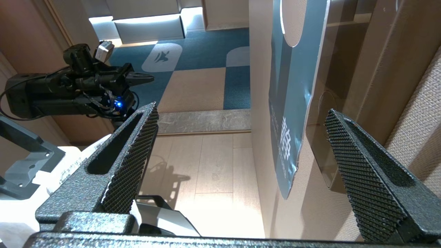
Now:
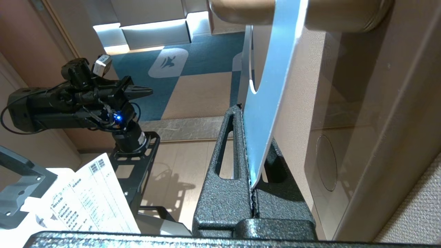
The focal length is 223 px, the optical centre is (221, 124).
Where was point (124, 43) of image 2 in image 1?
[116, 37]
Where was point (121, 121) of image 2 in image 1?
[122, 107]
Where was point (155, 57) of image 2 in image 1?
[148, 52]
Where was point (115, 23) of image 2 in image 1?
[107, 17]
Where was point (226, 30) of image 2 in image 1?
[220, 26]
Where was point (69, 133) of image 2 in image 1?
[62, 125]
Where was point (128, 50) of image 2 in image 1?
[120, 44]
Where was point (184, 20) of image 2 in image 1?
[178, 15]
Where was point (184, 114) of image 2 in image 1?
[178, 108]
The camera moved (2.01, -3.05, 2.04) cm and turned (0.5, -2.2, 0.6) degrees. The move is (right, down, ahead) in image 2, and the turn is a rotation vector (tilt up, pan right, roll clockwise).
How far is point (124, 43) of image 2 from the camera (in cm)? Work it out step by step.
Same point in image 1: (116, 37)
Lens distortion: small
Corrected for the turn = (116, 37) rotated by (-0.5, 2.2, -0.6) degrees = (126, 42)
Shift in x = 126 − 124 = 2 px, too small to triangulate
Depth ≈ 316.6 cm
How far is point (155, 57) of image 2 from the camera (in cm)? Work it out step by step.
Same point in image 1: (148, 52)
Lens distortion: small
Corrected for the turn = (148, 52) rotated by (-0.5, 2.2, -0.6) degrees = (157, 56)
Shift in x = 157 − 155 = 2 px, too small to triangulate
Depth ≈ 294.3 cm
